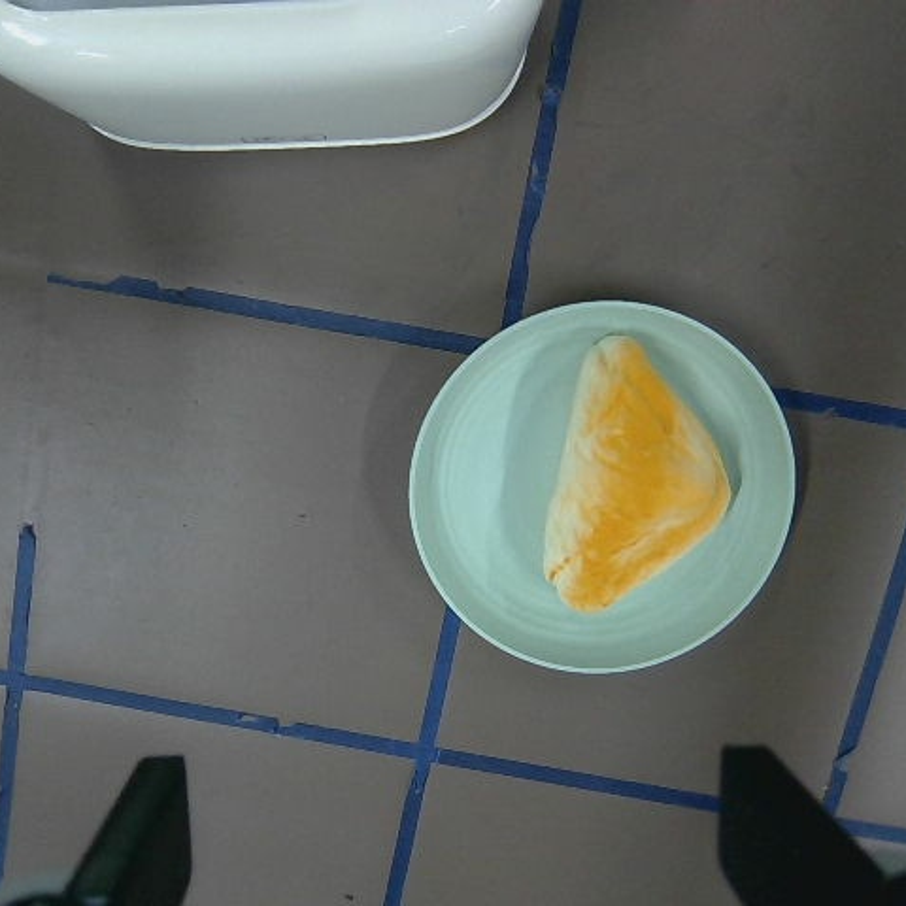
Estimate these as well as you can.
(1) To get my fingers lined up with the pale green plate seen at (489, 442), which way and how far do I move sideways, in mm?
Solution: About 44 millimetres to the right, I think.
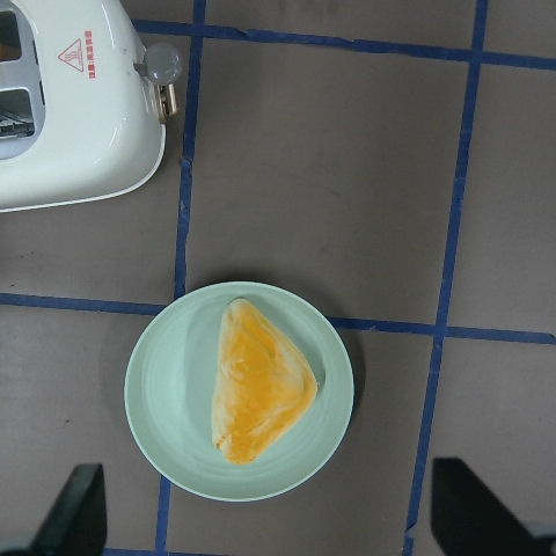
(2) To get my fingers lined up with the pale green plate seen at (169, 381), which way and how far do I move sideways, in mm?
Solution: About 63 millimetres to the left, I think.
